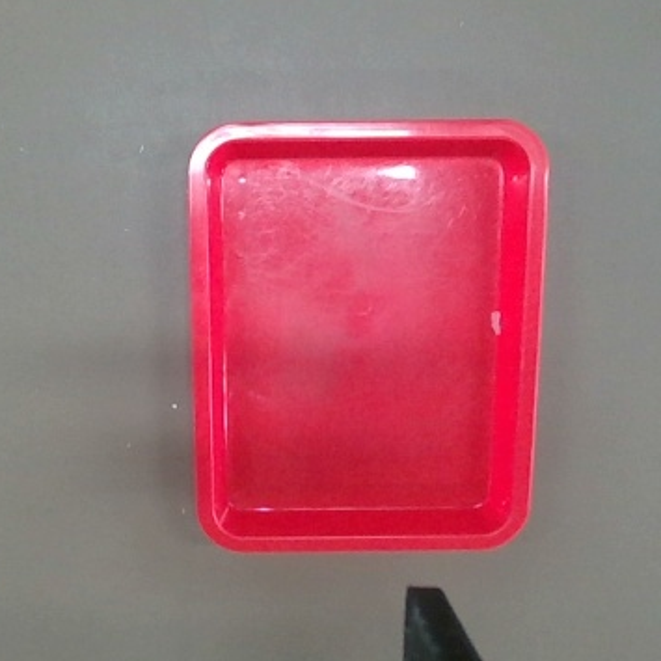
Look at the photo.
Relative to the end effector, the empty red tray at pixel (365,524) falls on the right.
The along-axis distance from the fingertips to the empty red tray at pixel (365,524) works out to 16.0 in.
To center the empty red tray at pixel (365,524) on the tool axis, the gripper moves 4.3 in right and 5.4 in down.
